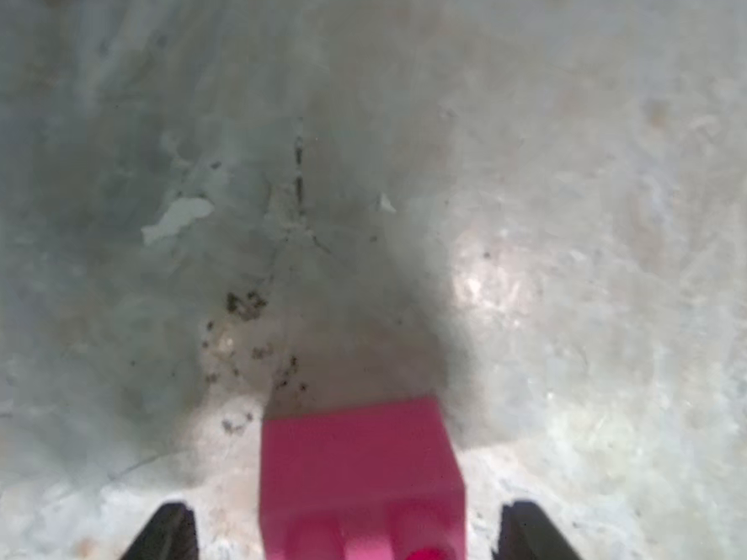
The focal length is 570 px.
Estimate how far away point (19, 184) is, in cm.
8.4
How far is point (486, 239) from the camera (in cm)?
9.6
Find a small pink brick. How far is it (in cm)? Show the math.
Position in the image: (361, 526)
Edges: (265, 553), (464, 522)
Size in the image = √((464 − 265)² + (553 − 522)²) = 201 px
Actual size ≈ 3.3 cm
Depth = focal length × actual size / size in the image = 570 × 3.3 / 201 = 9.4 cm
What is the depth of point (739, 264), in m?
0.10
